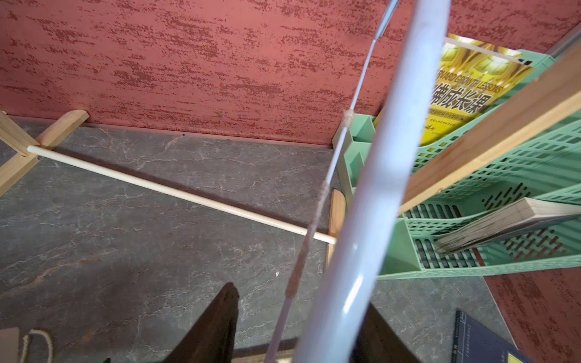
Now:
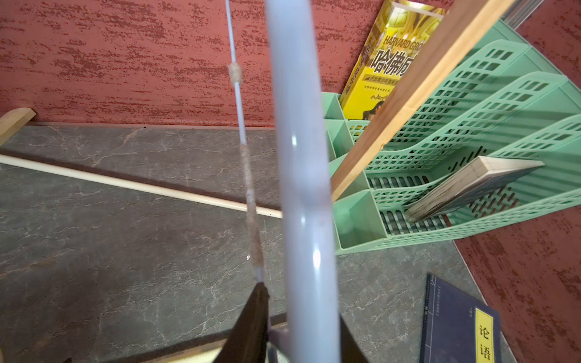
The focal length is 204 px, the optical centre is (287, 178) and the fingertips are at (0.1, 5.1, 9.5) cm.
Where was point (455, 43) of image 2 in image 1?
[548, 112]
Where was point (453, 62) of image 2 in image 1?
[540, 128]
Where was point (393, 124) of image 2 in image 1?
[459, 173]
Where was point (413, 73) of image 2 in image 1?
[489, 129]
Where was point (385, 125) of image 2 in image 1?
[448, 172]
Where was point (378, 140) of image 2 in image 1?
[438, 185]
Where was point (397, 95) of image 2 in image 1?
[465, 145]
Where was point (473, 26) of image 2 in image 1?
[570, 102]
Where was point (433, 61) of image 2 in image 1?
[517, 124]
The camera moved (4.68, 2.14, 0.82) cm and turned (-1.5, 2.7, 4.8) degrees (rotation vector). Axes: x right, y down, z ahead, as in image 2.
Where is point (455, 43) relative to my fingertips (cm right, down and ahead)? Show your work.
Match in image 1: (548, 112)
Lens distortion: small
With the camera's turn undone = (548, 112) rotated by (1.5, -2.7, -4.8) degrees = (520, 90)
Shift in x = 520 - 455 = 65 px
Pixels from centre = 520 - 287 = 233 px
Depth = (focal length * move right - pixels from centre * move ahead) / shift = (204 * 4.68 - 233 * 0.82) / 65 = (954.72 - 191.06) / 65 = 763.66 / 65 = 11.7 cm
Right of the camera: about 9.7 cm
Down from the camera: about -7.2 cm
Offset = (right, down, depth) - fingertips = (9.7, -7.2, 11.7) - (0.1, 5.1, 9.5) = (9.6, -12.3, 2.2) cm
Is that point where the fingertips would close? no
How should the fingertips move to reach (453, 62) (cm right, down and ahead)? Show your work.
Match in image 1: (540, 128)
Lens distortion: small
With the camera's turn undone = (540, 128) rotated by (1.5, -2.7, -4.8) degrees = (514, 105)
Shift in x = 514 - 453 = 61 px
Pixels from centre = 514 - 287 = 227 px
Depth = (focal length * move right - pixels from centre * move ahead) / shift = (204 * 4.68 - 227 * 0.82) / 61 = (954.72 - 186.14) / 61 = 768.58 / 61 = 12.6 cm
Right of the camera: about 10.3 cm
Down from the camera: about -6.7 cm
Offset = (right, down, depth) - fingertips = (10.3, -6.7, 12.6) - (0.1, 5.1, 9.5) = (10.2, -11.8, 3.1) cm
Is that point where the fingertips would close? no
